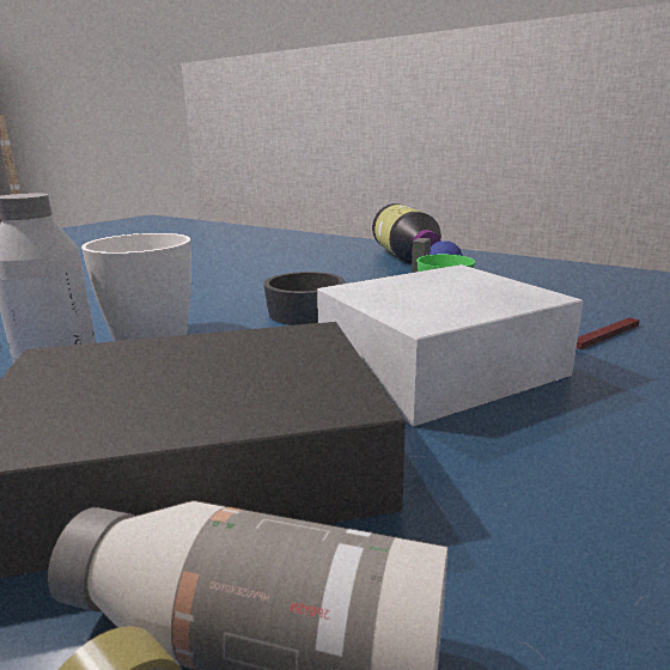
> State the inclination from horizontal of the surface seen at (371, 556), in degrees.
0
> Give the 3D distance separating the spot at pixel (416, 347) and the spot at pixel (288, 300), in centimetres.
18.8
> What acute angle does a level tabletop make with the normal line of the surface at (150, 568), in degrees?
51
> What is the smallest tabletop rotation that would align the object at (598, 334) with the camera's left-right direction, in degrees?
35
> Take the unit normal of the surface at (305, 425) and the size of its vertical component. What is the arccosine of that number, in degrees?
1
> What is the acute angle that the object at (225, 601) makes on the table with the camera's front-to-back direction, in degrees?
74
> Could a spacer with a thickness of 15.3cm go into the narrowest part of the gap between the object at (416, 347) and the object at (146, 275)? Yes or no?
no
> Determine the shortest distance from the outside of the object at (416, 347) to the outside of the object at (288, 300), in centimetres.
6.2
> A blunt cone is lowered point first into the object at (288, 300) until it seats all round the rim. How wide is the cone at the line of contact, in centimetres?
6.2
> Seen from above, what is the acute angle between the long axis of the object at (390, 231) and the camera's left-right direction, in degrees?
78
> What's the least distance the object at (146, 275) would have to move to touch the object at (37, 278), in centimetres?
0.5
